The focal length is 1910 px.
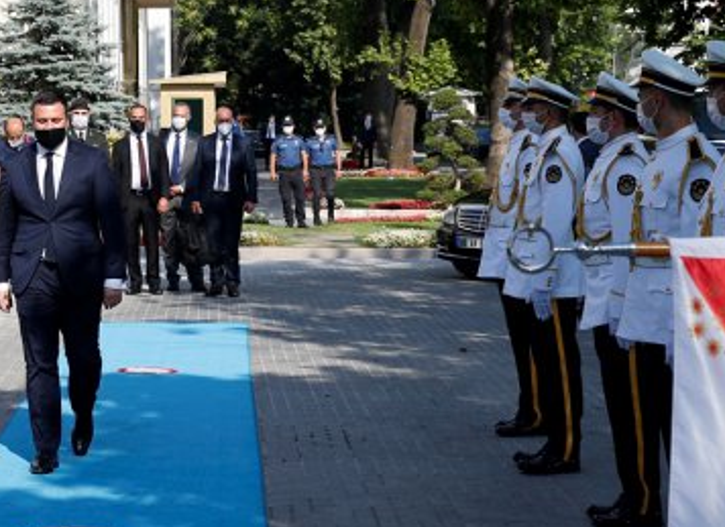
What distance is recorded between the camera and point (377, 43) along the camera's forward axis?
6466 centimetres

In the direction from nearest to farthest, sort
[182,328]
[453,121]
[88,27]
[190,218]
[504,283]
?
[504,283] < [182,328] < [190,218] < [88,27] < [453,121]

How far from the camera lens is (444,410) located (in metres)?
12.9

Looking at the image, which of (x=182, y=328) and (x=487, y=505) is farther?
(x=182, y=328)

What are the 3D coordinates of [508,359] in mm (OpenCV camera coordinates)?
(1189, 781, 15610)

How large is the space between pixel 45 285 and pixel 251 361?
5125 millimetres

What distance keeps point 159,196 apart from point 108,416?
334 inches

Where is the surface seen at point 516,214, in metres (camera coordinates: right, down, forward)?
(0.85, -0.27, 10.56)

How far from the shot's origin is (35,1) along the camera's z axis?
3199cm

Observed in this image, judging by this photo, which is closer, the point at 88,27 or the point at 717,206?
the point at 717,206

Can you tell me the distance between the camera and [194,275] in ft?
72.1

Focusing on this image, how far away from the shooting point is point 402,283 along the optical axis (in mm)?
23527

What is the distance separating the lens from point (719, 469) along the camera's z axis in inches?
196

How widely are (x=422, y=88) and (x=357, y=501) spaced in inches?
1525

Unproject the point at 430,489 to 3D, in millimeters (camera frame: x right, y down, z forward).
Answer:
(358, 1187, 10036)

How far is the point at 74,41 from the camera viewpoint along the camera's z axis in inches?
1258

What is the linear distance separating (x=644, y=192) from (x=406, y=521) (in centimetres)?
202

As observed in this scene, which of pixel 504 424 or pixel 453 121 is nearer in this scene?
pixel 504 424

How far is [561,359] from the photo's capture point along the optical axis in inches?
400

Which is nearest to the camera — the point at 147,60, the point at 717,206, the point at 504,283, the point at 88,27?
the point at 717,206

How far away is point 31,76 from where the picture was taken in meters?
31.6

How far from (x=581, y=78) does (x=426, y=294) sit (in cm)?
3765

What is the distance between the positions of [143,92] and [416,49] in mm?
8433
